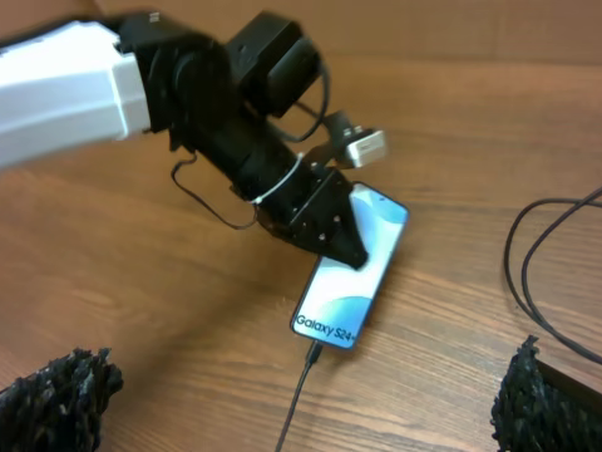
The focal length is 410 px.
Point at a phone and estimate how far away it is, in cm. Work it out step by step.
Pixel: (332, 309)
Endpoints: (319, 341), (381, 194)
Apparent size = √((381 - 319)² + (341 - 194)²) = 160 px
Actual size ≈ 16.4 cm
Depth = focal length × actual size / apparent size = 410 × 16.4 / 160 = 42.0 cm
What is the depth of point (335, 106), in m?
0.667
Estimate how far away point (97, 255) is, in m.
0.642
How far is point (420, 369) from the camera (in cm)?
43.4
